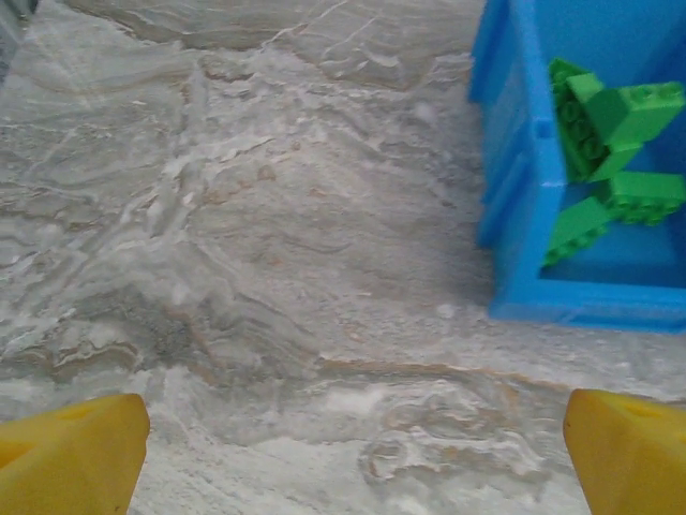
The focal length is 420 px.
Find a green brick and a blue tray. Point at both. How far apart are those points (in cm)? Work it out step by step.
Green brick: pixel (637, 197), depth ~ 27.2 cm
Blue tray: pixel (615, 297), depth ~ 21.9 cm
Gap in the image plane ~ 7.7 cm
Depth gap = 27.2 - 21.9 = 5.3 cm
Straight-line distance = sqrt(gap in the image plane**2 + depth gap**2) = sqrt(7.7**2 + 5.3**2) = 9.3 cm
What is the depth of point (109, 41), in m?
0.388
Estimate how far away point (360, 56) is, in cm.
37.7
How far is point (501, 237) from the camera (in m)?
0.263
